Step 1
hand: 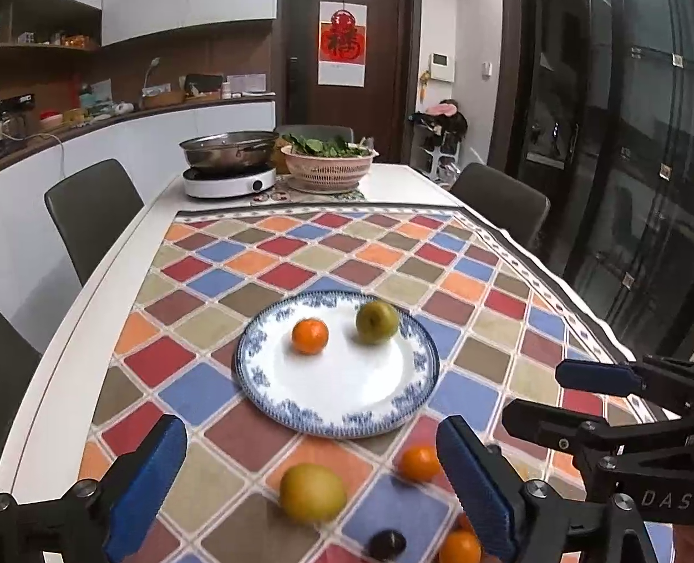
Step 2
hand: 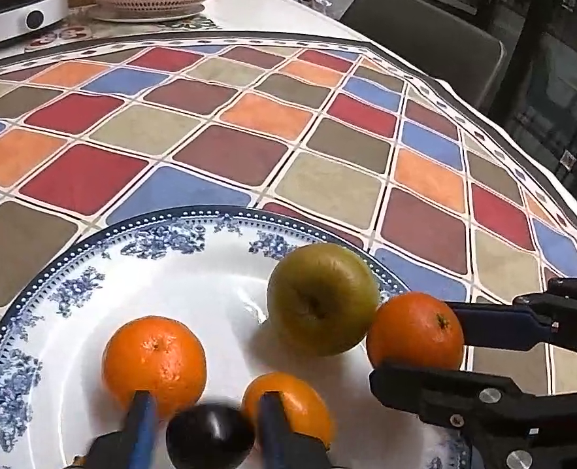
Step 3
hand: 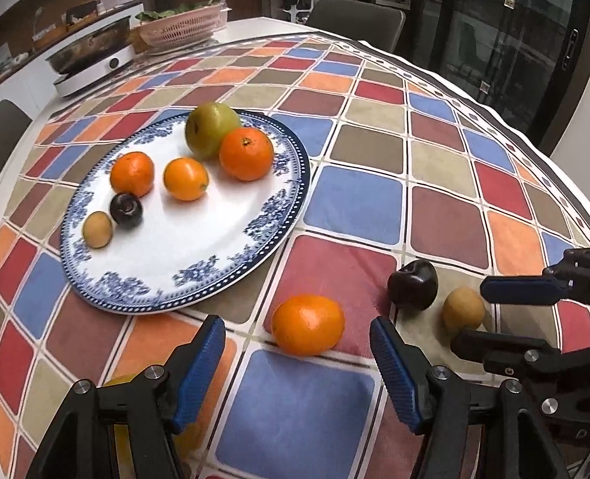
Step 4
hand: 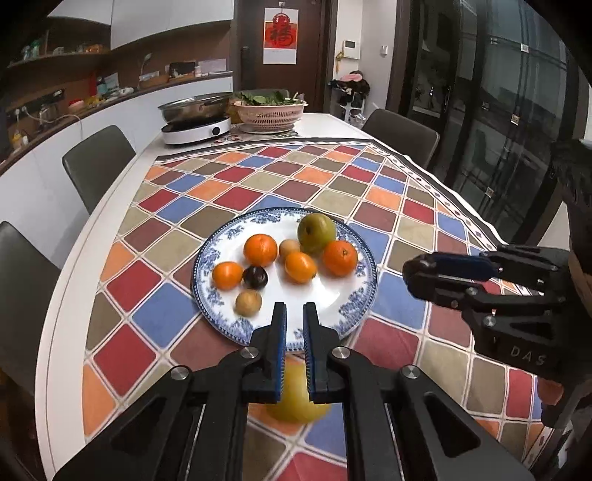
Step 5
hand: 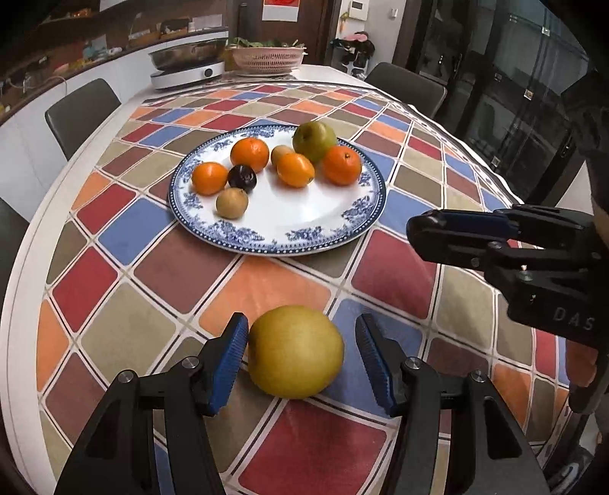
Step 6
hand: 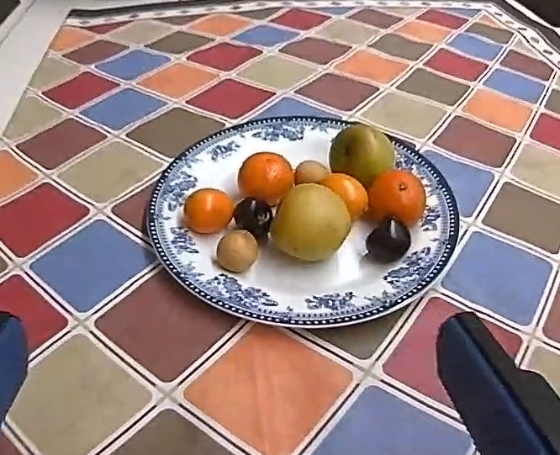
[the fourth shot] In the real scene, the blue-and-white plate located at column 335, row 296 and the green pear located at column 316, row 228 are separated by 3.2 inches, point to point.
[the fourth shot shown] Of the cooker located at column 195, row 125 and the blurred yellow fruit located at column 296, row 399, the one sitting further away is the cooker.
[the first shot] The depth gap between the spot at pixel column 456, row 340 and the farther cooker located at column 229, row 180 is 13.4 inches.
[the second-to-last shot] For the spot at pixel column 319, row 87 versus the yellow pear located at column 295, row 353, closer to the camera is the yellow pear located at column 295, row 353.
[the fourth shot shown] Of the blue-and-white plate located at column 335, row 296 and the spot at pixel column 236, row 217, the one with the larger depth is the spot at pixel column 236, row 217.
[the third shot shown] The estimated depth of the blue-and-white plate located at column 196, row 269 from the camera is 5.8 inches.
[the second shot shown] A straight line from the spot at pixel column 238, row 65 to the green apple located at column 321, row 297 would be 14.1 inches long.
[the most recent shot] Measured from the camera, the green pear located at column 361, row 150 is 14.2 inches away.
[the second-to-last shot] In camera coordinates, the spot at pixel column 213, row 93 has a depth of 16.8 inches.
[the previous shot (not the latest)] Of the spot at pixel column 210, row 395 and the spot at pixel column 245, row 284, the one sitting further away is the spot at pixel column 245, row 284.
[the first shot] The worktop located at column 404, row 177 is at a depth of 43.8 inches.
